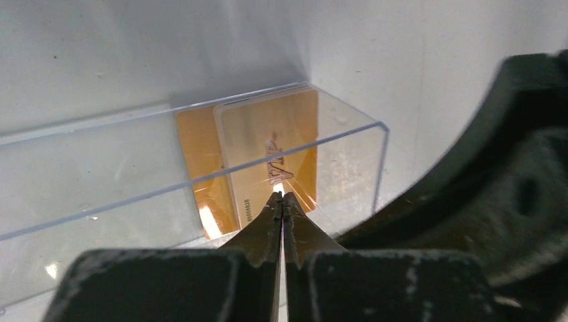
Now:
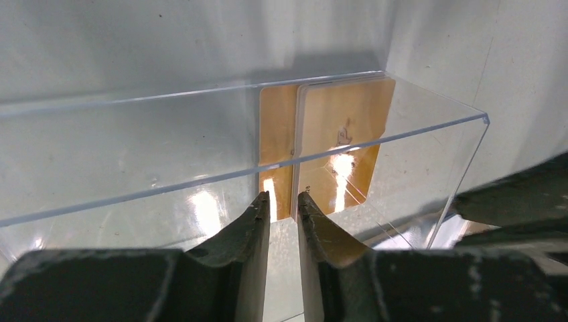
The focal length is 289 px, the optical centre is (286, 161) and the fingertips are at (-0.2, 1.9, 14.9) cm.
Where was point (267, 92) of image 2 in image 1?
[183, 115]
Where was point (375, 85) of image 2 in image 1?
[294, 97]
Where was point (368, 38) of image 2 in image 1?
[282, 53]
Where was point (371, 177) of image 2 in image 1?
[318, 184]
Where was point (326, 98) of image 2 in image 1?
[244, 116]
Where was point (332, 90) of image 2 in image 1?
[249, 107]
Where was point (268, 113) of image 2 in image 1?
[189, 134]
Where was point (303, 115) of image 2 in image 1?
[224, 133]
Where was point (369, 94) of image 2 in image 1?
[290, 106]
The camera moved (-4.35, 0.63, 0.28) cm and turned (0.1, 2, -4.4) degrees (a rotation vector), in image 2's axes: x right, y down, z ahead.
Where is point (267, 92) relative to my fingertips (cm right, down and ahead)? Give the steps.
Same point in image 1: (183, 115)
Lens distortion: small
Corrected for the turn = (183, 115) rotated by (-0.1, -2, 4.4) degrees = (175, 107)
Parallax in x = 175 - 267 = -92 px
Pixels from centre = 175 - 286 = -111 px
Depth = (focal length * move right - pixels from centre * move ahead) / parallax = (289 * (-4.35) - (-111) * 0.28) / (-92) = (-1257.15 - (-31.08)) / (-92) = -1226.07 / (-92) = 13.3 cm
Right of the camera = (x - centre x) * depth / focal length = (267 - 286) * 13.3 / 289 = -0.9 cm
Down from the camera = (y - centre y) * depth / focal length = (92 - 161) * 13.3 / 289 = -3.2 cm
From the fingertips = (right, down, depth) - fingertips = (-0.9, -3.2, 13.3) - (-0.2, 1.9, 14.9) = (-0.7, -5.1, -1.6) cm
Would closing now pinch that exact spot? no
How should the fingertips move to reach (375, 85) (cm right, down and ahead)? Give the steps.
Same point in image 1: (294, 97)
Lens distortion: small
Corrected for the turn = (294, 97) rotated by (-0.1, -2, 4.4) degrees = (289, 98)
Parallax in x = 289 - 375 = -86 px
Pixels from centre = 289 - 286 = 3 px
Depth = (focal length * move right - pixels from centre * move ahead) / parallax = (289 * (-4.35) - 3 * 0.28) / (-86) = (-1257.15 - 0.84) / (-86) = -1257.99 / (-86) = 14.6 cm
Right of the camera = (x - centre x) * depth / focal length = (375 - 286) * 14.6 / 289 = 4.5 cm
Down from the camera = (y - centre y) * depth / focal length = (85 - 161) * 14.6 / 289 = -3.8 cm
From the fingertips = (right, down, depth) - fingertips = (4.5, -3.8, 14.6) - (-0.2, 1.9, 14.9) = (4.7, -5.7, -0.3) cm
Would closing now pinch that exact spot? no
